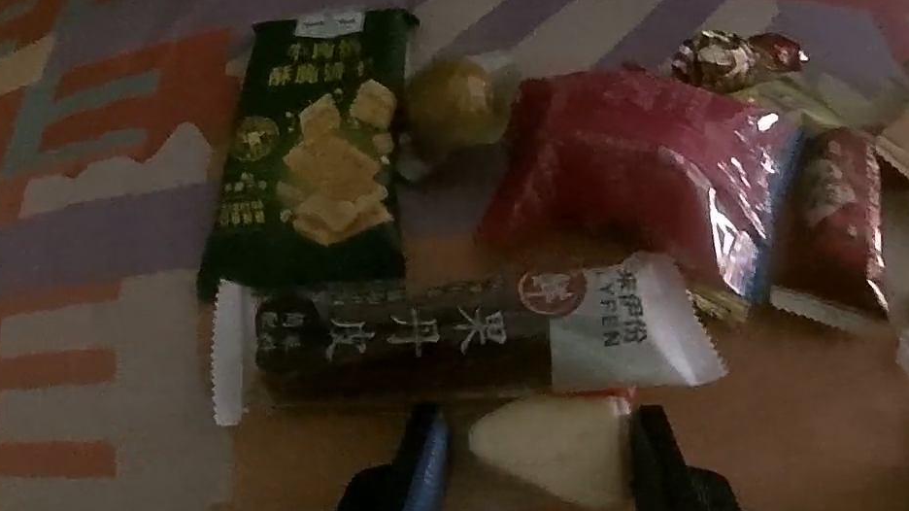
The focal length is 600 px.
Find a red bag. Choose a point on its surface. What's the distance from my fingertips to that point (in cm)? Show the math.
Where the fingertips would meet: at (537, 427), depth ≈ 13.1 cm
Red bag: at (644, 175), depth ≈ 11.9 cm
Ahead = object depth − fingertip depth = 11.9 − 13.1 = -1.2 cm
Right of the fingertips ≈ 2.2 cm
Down from the fingertips ≈ -5.4 cm
Total distance = √(ahead² + right² + down²) = √((-1.2)² + 2.2² + (-5.4)²) = 6.0 cm
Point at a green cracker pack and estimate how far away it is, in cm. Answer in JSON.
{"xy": [314, 155], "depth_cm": 14.1}
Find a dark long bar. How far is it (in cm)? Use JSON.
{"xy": [450, 335], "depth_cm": 11.8}
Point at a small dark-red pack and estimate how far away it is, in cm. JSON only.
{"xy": [833, 223], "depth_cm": 13.9}
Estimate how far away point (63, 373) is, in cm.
12.1
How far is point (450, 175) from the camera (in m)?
0.151
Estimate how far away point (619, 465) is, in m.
0.109
